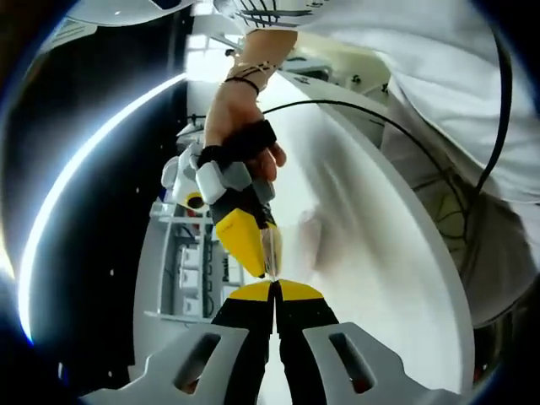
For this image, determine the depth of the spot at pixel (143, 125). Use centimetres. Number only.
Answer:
281.1
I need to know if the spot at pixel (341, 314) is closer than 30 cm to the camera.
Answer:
Yes.
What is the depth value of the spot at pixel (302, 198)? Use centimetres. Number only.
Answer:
24.6
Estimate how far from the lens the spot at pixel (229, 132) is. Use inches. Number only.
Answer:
6.9
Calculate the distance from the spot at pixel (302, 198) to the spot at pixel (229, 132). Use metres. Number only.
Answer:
0.131
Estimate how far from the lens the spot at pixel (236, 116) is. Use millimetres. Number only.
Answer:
182
